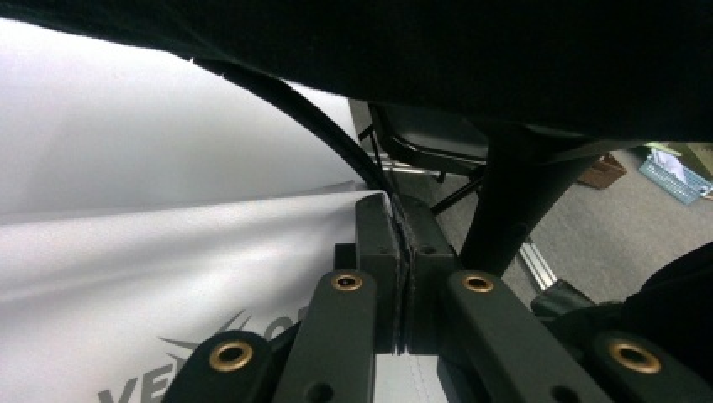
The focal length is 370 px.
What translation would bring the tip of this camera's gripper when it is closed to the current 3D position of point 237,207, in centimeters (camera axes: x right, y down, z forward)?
(-6.0, -0.5, 4.2)

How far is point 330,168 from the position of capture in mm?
205

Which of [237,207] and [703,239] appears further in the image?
[703,239]

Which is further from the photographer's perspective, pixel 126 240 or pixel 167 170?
pixel 167 170

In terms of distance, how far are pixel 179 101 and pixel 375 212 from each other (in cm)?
15.9

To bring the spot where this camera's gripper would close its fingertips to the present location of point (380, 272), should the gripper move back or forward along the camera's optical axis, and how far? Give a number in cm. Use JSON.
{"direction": "back", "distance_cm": 3.2}

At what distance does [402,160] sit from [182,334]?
0.654 meters

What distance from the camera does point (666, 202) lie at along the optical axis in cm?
176.9

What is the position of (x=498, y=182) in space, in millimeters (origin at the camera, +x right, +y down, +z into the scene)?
(117, -16, 301)

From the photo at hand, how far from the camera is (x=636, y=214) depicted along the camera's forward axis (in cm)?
161.2

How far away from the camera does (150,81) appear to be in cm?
21.3

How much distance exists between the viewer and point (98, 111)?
0.609 feet

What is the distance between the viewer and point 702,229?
1.686 m

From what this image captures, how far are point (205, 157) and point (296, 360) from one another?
0.155 m

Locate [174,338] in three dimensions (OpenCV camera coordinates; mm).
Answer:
(-60, 45, 119)

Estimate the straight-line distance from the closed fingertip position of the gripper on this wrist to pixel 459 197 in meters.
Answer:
0.712

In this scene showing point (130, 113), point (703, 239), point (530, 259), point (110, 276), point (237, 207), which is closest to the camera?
point (110, 276)

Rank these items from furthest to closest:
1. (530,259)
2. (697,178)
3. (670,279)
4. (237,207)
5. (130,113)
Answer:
(697,178), (530,259), (670,279), (130,113), (237,207)

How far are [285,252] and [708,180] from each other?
2.508 meters

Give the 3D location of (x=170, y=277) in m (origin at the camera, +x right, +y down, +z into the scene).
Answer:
(-0.068, 0.028, 0.132)

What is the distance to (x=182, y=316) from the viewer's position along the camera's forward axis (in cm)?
12.5

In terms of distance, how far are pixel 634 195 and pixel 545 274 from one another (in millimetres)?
926

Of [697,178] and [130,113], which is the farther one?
[697,178]

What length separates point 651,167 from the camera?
1886 mm

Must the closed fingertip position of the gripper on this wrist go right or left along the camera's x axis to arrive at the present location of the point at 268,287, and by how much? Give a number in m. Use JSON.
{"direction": "left", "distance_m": 0.045}

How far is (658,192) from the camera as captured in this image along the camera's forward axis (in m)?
1.821

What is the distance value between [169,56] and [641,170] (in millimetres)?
2346
